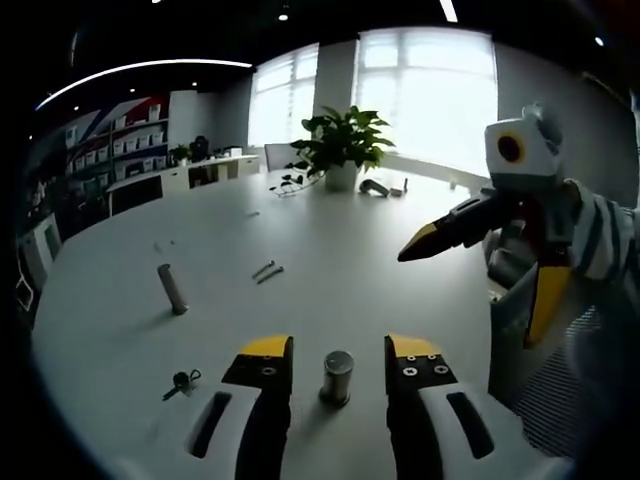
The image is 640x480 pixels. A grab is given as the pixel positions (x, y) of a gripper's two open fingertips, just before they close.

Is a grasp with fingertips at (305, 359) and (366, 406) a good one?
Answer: Yes

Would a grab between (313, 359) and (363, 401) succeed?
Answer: Yes

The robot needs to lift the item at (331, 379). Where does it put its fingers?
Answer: [[312, 374], [358, 390]]

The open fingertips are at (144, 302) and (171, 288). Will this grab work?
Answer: No

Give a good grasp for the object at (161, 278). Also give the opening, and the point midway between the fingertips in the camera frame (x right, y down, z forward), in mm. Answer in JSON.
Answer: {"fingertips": [[157, 294], [185, 281]], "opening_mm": 43, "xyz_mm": [-202, 53, 200]}

